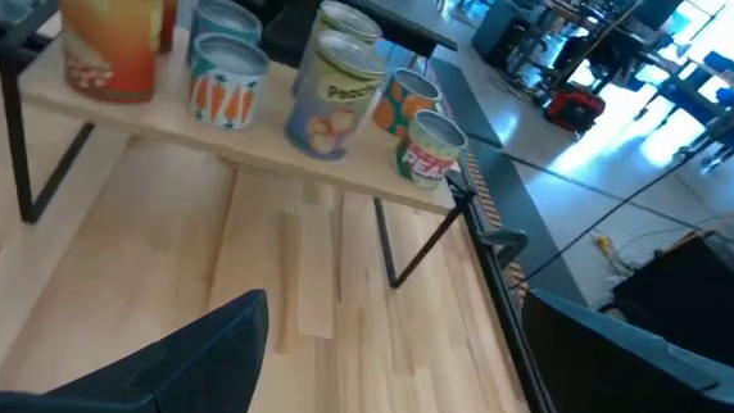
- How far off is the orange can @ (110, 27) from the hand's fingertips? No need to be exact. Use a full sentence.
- The orange can @ (110, 27) sits 31 centimeters from the gripper's fingertips.
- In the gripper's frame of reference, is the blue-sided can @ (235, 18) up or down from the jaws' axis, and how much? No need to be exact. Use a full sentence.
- The up/down move of the end effector in its own frame that lines it up with the blue-sided can @ (235, 18) is 11 centimeters up.
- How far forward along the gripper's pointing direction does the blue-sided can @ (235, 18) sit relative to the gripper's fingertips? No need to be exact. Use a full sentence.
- For the fingertips to be even with the blue-sided can @ (235, 18), the arm must advance 37 centimeters.
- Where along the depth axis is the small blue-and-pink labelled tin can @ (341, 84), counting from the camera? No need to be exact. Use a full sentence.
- The small blue-and-pink labelled tin can @ (341, 84) is at a depth of 36 centimeters.
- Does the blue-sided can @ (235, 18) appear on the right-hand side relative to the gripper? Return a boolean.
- false
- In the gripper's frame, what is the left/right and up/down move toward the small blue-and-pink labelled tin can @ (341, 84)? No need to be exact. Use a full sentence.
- The sideways and vertical offset from the gripper's axis to the small blue-and-pink labelled tin can @ (341, 84) is 3 centimeters to the left and 5 centimeters up.
